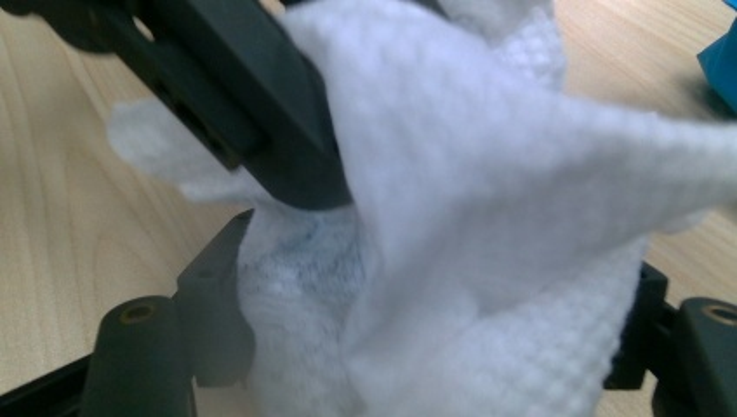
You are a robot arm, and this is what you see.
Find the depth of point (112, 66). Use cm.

15.3 centimetres

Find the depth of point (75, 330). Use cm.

9.9 centimetres

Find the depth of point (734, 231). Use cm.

11.3 centimetres

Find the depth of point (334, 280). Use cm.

7.0 centimetres

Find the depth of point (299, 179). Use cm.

5.6 centimetres

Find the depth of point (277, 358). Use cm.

6.8 centimetres

